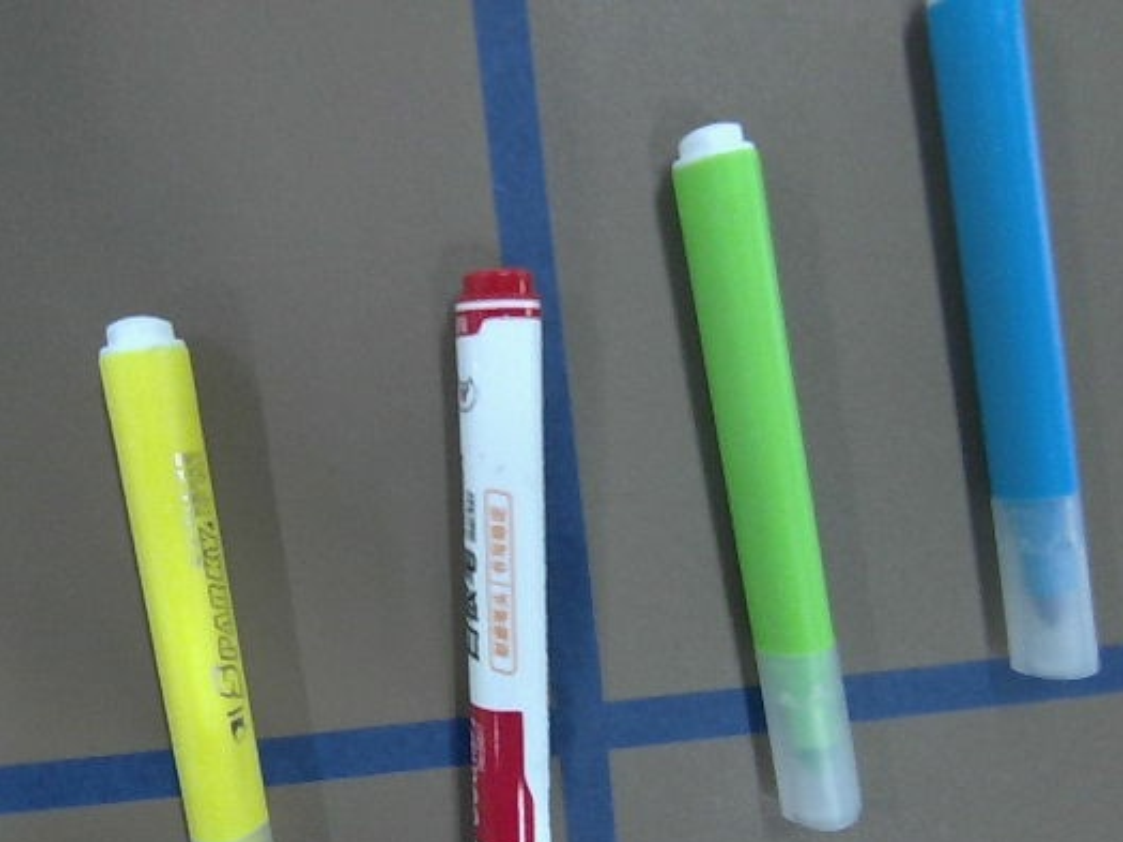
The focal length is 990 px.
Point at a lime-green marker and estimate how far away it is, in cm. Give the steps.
Position in the image: (717, 172)
Edges: (709, 124), (820, 827)
Span in the image = √((820 − 709)² + (827 − 124)²) = 712 px
Physical span ≈ 13.3 cm
Depth = focal length × physical span / span in the image = 990 × 13.3 / 712 = 18.5 cm
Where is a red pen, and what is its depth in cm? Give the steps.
Position in the image: (499, 308)
Edges: (467, 648), (546, 646)
Span in the image = √((546 − 467)² + (648 − 646)²) = 79 px
Physical span ≈ 1.5 cm
Depth = focal length × physical span / span in the image = 990 × 1.5 / 79 = 18.8 cm
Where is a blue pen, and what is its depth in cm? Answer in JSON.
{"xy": [978, 37], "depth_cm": 17.2}
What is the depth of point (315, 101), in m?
0.183
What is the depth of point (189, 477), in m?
0.181
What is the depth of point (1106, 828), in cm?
20.9
